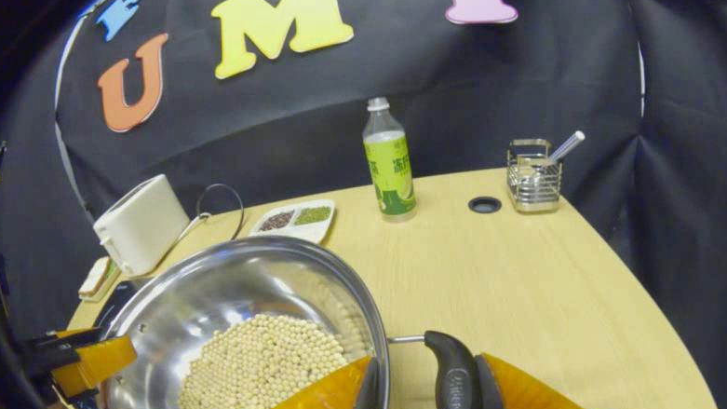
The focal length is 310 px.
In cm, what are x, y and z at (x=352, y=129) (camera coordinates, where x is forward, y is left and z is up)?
(68.3, 3.1, 20.1)

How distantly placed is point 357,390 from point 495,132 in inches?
27.46

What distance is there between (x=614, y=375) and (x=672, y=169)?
0.671 metres

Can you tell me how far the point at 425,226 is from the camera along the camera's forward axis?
44.0 centimetres

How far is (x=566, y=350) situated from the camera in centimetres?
19.1

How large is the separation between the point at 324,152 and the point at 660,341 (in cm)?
73.7

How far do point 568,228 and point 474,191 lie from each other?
0.633 feet

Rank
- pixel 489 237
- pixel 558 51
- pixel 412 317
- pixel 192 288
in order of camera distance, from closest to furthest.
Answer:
pixel 192 288, pixel 412 317, pixel 489 237, pixel 558 51

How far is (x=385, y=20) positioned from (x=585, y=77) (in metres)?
0.505

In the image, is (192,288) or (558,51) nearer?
(192,288)

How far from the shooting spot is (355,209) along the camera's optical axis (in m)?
0.542

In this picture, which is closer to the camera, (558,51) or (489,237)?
(489,237)

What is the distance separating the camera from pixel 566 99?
0.569m

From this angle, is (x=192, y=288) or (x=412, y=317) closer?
(x=192, y=288)

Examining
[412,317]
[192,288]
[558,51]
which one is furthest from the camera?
[558,51]

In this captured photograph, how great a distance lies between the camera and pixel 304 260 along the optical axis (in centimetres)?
21.8

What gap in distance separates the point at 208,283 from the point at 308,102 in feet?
1.805

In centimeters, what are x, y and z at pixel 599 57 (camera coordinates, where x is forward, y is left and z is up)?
(48.8, -54.7, 46.2)

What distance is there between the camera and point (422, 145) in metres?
0.690

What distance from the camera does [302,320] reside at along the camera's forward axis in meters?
0.223

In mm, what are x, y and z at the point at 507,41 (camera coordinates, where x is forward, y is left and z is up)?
(540, -301, 450)

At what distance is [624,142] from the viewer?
22.47 inches

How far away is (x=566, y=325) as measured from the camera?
0.705ft
